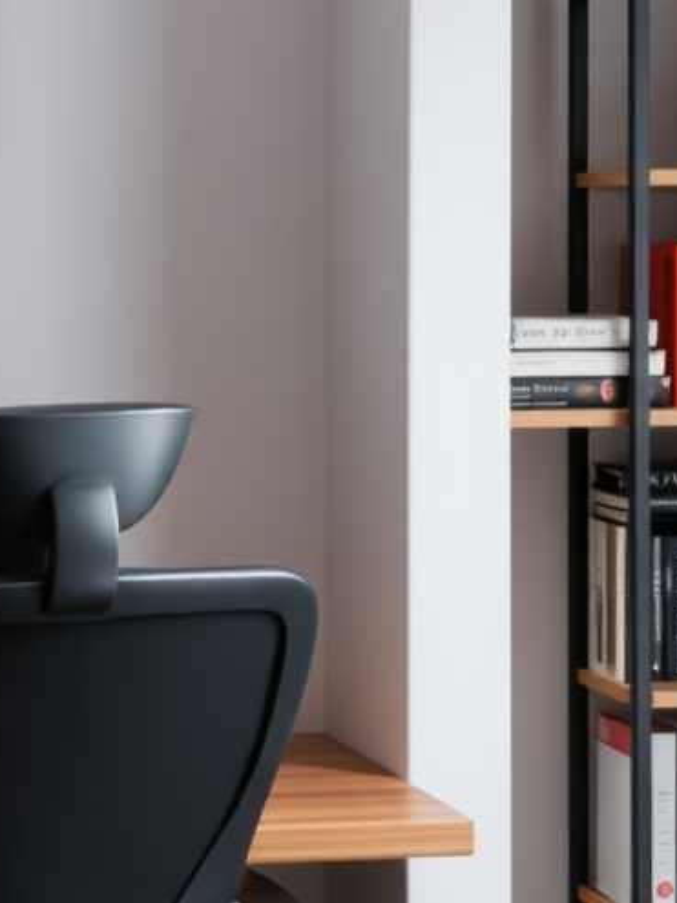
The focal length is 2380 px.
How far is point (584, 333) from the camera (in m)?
2.896
